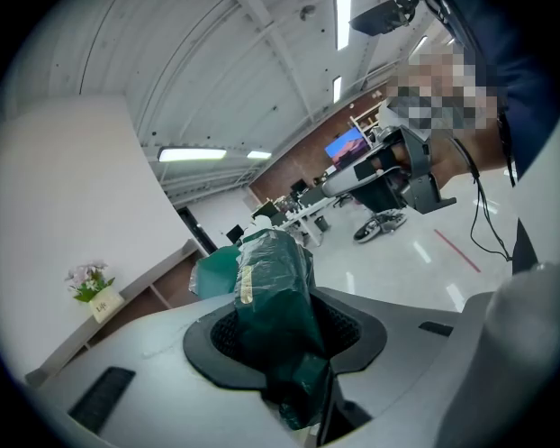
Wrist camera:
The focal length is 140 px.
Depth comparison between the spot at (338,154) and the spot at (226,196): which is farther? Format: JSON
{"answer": "spot at (226,196)"}

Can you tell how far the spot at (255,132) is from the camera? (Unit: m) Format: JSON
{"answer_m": 2.99}

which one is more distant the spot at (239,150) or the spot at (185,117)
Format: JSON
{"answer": "spot at (239,150)"}

